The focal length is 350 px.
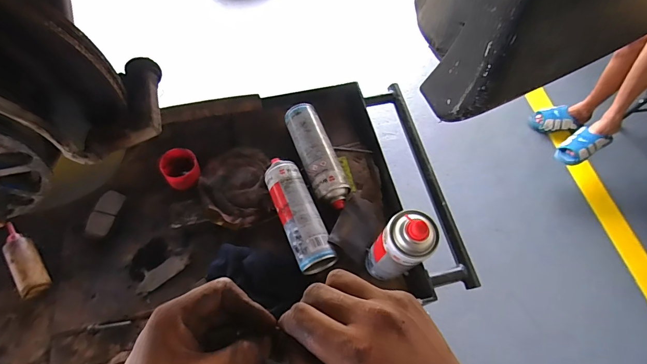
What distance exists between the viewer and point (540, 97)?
5.680ft

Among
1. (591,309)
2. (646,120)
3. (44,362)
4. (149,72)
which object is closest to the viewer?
(149,72)

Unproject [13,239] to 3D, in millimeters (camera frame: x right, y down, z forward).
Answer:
(-525, 97, 571)

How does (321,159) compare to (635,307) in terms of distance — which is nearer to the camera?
(321,159)

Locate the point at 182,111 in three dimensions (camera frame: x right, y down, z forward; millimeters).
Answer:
(-273, -135, 666)

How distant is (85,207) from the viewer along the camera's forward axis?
61.5 centimetres

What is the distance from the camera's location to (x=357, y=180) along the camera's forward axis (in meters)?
0.690

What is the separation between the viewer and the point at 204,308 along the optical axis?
0.244m

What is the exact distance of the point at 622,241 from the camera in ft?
4.800

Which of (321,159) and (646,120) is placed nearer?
(321,159)

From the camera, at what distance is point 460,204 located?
56.00 inches

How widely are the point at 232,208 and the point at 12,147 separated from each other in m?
0.439

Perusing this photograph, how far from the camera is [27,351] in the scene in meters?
0.530

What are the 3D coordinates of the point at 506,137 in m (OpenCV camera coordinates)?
(0.777, -0.192, 1.543)

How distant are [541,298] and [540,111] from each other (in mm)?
866

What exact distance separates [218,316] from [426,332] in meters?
0.144

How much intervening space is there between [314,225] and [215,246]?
18.1 centimetres

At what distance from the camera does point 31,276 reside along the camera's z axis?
549 millimetres

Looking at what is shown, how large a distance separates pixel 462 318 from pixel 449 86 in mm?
1233

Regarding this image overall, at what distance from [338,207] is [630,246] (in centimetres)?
145.9

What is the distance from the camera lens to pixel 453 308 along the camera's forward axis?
4.170 ft

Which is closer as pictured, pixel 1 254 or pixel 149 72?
pixel 149 72

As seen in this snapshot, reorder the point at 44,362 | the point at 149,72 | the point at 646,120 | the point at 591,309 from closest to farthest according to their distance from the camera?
the point at 149,72, the point at 44,362, the point at 591,309, the point at 646,120
